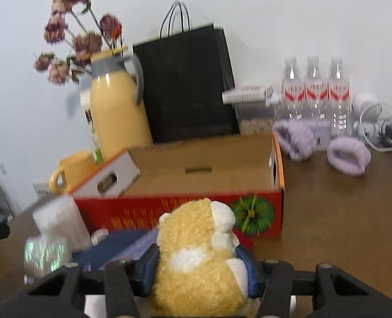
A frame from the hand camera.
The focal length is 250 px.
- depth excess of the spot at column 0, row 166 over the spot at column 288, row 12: 80.9 cm
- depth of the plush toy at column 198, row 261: 9.9 cm
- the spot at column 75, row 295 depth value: 6.5 cm
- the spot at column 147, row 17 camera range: 68.6 cm
